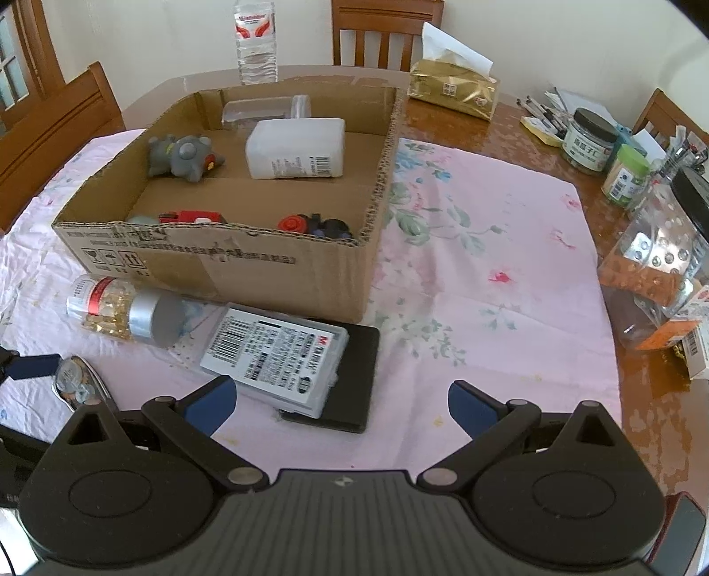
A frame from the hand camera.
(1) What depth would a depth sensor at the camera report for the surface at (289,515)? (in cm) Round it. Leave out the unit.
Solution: 5
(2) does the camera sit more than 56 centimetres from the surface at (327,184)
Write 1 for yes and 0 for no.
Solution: 0
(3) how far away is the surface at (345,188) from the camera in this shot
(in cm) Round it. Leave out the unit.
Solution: 27
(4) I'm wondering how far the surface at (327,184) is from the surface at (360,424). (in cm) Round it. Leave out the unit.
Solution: 20
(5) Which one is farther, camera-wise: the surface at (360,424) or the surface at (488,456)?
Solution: surface at (360,424)
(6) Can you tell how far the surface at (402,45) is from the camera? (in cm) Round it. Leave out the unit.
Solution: 90
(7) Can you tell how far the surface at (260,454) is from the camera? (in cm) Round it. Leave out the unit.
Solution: 17
